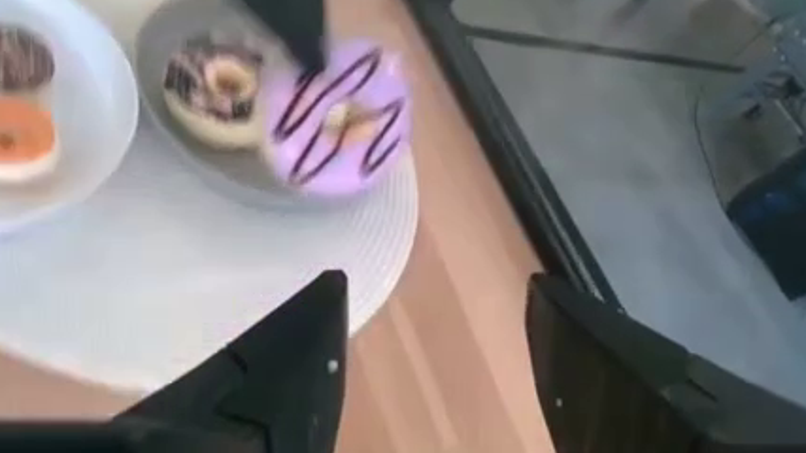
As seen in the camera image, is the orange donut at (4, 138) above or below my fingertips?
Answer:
above
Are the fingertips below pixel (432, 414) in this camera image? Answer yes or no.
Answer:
no
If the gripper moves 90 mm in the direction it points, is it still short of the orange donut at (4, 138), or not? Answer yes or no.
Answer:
yes
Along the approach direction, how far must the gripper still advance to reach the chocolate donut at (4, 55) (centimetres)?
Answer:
about 25.0 cm
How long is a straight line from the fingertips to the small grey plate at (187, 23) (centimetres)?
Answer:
about 38.1 cm
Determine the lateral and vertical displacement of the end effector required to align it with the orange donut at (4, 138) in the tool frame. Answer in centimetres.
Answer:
left by 20.3 cm and down by 2.1 cm
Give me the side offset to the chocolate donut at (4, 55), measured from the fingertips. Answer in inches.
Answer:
left by 8.7 in
